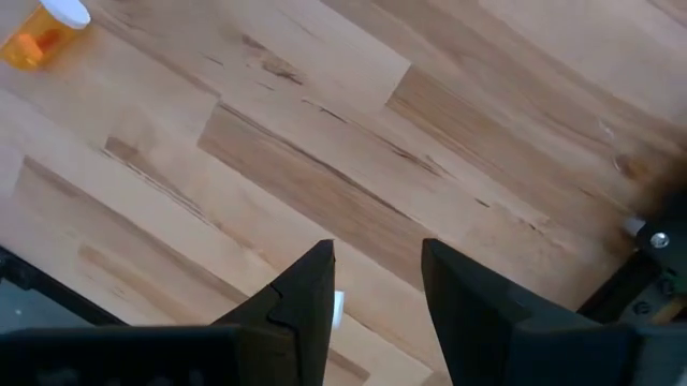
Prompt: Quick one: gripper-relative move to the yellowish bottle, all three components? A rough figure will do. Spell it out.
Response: Two hundred four millimetres left, eighty-five millimetres up, one hundred fifty-nine millimetres forward

